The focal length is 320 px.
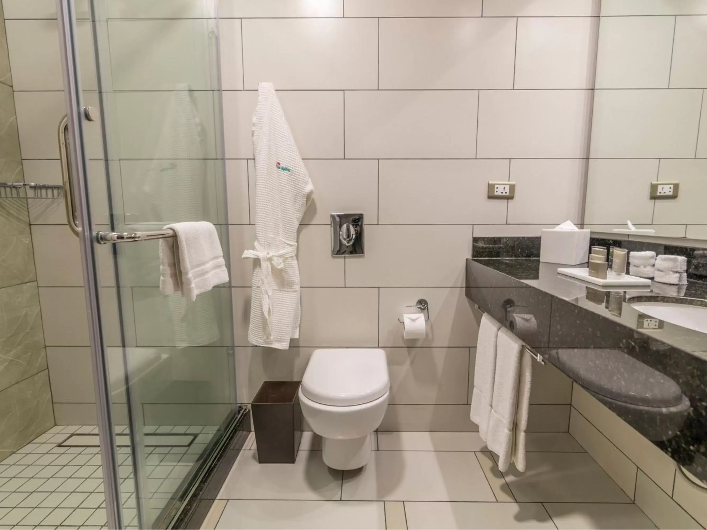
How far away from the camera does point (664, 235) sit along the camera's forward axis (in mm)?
1292

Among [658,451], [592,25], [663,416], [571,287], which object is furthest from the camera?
[592,25]

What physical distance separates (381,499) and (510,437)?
59cm

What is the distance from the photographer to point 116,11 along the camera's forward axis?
947mm

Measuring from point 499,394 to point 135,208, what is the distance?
4.71 ft

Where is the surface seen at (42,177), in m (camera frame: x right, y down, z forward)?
(-1.54, -0.43, 1.63)

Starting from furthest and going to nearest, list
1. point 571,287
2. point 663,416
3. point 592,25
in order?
1. point 592,25
2. point 571,287
3. point 663,416

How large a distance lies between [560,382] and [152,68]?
7.62 feet

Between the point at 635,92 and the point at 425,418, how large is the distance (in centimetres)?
184

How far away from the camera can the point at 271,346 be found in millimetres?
1579

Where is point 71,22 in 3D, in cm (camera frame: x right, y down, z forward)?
(-66, -57, 77)

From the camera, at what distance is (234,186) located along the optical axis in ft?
5.40

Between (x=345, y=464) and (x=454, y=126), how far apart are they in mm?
1657

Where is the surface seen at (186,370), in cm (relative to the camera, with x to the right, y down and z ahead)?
(-69, 43, 134)

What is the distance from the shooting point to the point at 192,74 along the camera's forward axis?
1372mm

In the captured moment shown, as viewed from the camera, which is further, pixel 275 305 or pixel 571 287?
pixel 275 305

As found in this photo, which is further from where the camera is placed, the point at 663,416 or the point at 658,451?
the point at 658,451

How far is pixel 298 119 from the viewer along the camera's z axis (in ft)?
5.20

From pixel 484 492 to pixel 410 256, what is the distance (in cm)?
109

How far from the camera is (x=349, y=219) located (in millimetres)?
1631

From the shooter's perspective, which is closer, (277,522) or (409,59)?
(277,522)

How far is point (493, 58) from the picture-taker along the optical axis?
154 cm

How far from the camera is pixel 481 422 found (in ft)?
4.44
